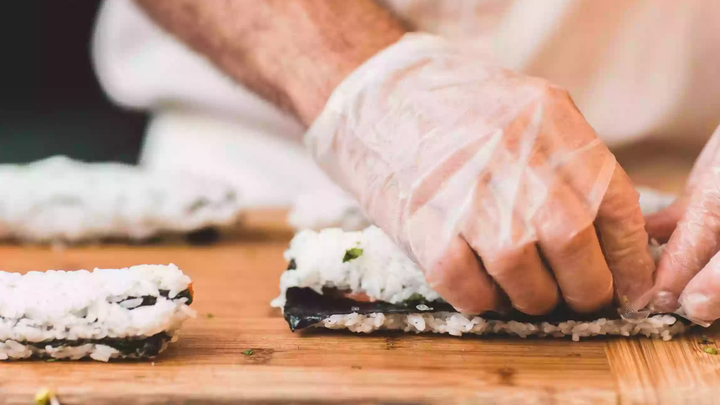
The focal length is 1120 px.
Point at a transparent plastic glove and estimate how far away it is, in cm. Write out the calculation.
Pixel: (485, 182)
Edges: (340, 85), (648, 291)
Apparent span = sqrt((648 - 340)^2 + (291 - 85)^2) = 371 px
Physical span: about 16.1 cm
Distance from the camera = focal length * physical span / apparent span = 1120 * 16.1 / 371 = 48.6 cm
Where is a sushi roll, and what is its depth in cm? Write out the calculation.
Pixel: (411, 304)
Edges: (282, 278), (686, 323)
Apparent span = sqrt((686 - 282)^2 + (323 - 278)^2) = 406 px
Physical span: about 18.5 cm
Distance from the camera = focal length * physical span / apparent span = 1120 * 18.5 / 406 = 51.0 cm
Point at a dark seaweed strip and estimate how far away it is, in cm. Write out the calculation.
Pixel: (329, 306)
Edges: (287, 306), (687, 323)
Apparent span = sqrt((687 - 287)^2 + (323 - 306)^2) = 400 px
Physical span: about 18.0 cm
Distance from the camera = focal length * physical span / apparent span = 1120 * 18.0 / 400 = 50.4 cm
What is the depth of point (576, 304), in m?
0.484
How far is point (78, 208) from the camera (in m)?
0.626
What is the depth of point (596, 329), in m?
0.485
